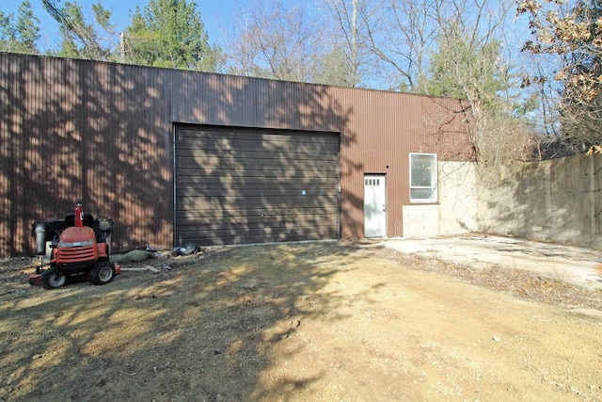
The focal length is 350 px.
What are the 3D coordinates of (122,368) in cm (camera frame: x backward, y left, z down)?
(-275, 139, 130)

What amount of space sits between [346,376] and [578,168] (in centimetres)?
1012

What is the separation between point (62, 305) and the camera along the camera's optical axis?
4352 mm

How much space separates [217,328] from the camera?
3.58 meters

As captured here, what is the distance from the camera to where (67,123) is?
848 centimetres

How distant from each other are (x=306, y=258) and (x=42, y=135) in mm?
6799

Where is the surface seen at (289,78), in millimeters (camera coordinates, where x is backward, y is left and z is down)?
(-19406, 644, -6697)

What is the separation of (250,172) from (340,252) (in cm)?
349

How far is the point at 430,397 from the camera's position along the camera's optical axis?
93.3 inches

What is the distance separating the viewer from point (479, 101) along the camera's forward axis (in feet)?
41.3

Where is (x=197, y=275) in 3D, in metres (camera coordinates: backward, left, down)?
(-6.02, 1.77, 1.26)

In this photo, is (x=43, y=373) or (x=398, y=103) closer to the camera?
(x=43, y=373)

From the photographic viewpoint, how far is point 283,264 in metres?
7.07

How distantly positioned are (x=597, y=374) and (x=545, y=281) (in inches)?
130

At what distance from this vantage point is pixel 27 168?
26.8 feet

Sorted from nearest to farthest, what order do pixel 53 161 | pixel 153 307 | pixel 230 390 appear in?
pixel 230 390 → pixel 153 307 → pixel 53 161

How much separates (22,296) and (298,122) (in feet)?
24.9

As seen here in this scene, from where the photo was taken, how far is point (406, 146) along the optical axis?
11734 mm

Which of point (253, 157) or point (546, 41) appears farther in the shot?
point (253, 157)

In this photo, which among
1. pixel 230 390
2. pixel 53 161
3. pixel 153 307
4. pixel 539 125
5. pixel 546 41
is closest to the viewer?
pixel 230 390

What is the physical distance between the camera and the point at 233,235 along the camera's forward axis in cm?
978

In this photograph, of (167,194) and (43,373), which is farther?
(167,194)

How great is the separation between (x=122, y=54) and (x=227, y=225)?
571 inches
